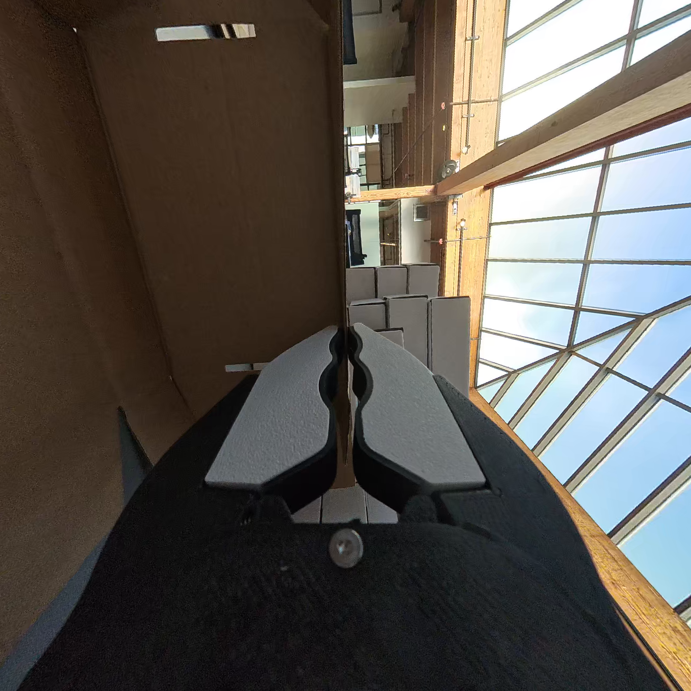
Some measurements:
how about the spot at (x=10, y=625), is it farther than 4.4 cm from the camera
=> Yes
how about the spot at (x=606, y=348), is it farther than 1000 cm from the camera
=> No
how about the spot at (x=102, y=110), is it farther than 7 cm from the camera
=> Yes
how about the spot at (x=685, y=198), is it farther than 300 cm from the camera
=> Yes
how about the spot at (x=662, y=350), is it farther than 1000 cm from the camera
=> No
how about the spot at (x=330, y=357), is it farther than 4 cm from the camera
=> Yes
